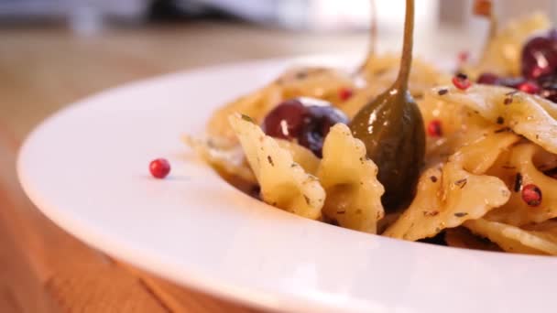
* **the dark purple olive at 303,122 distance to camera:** 29 cm
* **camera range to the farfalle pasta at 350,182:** 26 cm
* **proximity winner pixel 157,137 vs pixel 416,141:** pixel 416,141
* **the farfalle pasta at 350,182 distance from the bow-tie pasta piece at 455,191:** 2 cm
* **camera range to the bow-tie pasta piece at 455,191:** 26 cm
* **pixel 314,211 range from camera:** 25 cm
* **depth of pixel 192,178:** 28 cm
